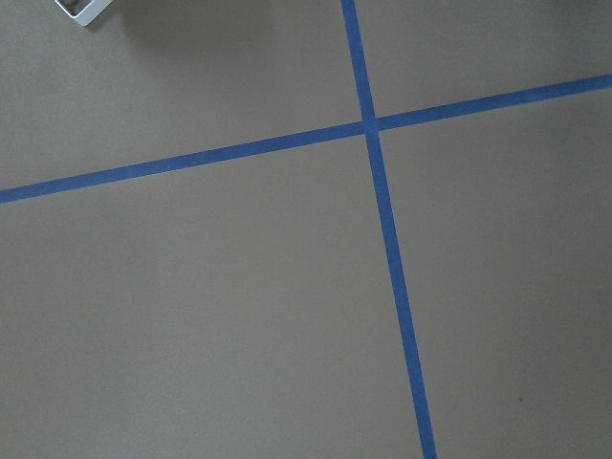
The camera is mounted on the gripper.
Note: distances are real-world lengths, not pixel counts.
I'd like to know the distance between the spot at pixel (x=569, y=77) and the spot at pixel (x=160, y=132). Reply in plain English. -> Roughly 12.1 inches in a straight line.
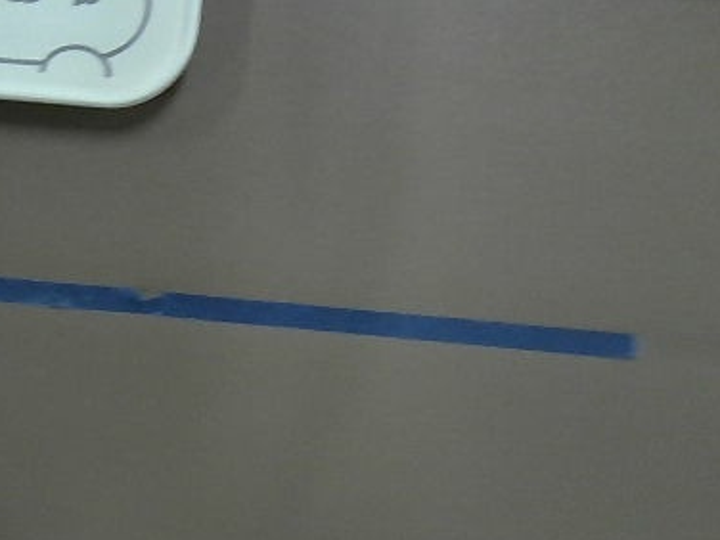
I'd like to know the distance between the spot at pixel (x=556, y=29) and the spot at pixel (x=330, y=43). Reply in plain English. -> Roughly 3.5 inches in a straight line.
